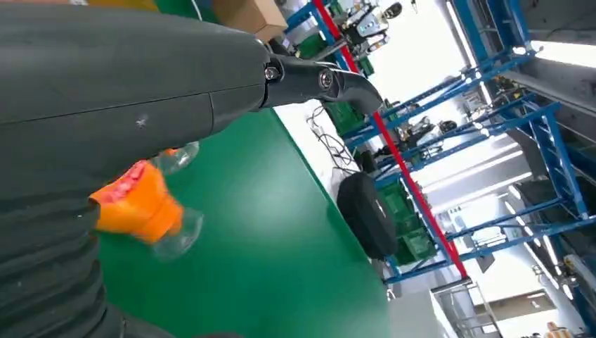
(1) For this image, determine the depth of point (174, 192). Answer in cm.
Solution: Point (174, 192) is at a depth of 44.0 centimetres.
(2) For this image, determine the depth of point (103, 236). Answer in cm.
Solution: Point (103, 236) is at a depth of 32.4 centimetres.
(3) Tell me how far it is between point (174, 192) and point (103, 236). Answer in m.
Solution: Measured in 3D, the distance from point (174, 192) to point (103, 236) is 0.125 metres.
